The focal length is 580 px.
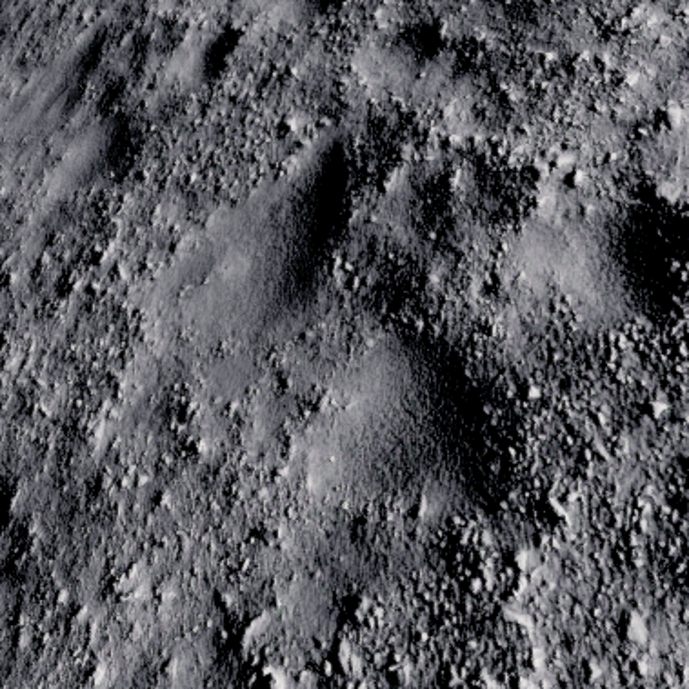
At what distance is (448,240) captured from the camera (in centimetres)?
316

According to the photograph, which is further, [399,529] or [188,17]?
[188,17]

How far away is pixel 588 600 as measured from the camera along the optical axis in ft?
6.67

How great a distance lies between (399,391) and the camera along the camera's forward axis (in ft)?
9.36

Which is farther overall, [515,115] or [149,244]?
[149,244]

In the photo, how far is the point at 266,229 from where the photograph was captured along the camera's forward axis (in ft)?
12.8

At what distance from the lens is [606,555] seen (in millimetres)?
2076

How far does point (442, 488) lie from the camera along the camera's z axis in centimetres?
251

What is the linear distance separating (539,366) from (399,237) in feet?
3.86

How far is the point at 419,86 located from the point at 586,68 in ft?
3.43

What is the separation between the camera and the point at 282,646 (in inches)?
98.9

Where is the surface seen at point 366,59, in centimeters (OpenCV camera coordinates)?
(19, -196, 426)

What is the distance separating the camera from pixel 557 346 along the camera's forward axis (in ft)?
8.45

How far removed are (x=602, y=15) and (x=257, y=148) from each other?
2359 mm

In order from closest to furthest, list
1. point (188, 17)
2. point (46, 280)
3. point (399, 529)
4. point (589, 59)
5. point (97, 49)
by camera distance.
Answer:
point (399, 529), point (589, 59), point (46, 280), point (188, 17), point (97, 49)

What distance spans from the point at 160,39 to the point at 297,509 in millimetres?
4991

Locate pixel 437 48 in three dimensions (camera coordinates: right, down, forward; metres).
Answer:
(0.64, -1.91, 3.96)

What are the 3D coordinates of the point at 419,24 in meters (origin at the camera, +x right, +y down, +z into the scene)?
(0.54, -2.16, 4.16)

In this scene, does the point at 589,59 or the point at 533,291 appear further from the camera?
the point at 589,59

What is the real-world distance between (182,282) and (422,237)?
1716mm

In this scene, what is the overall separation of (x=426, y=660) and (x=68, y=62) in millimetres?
6829

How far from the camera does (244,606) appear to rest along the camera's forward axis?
2.70 meters

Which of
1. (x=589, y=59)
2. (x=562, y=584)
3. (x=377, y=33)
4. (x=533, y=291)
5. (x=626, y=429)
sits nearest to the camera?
(x=562, y=584)
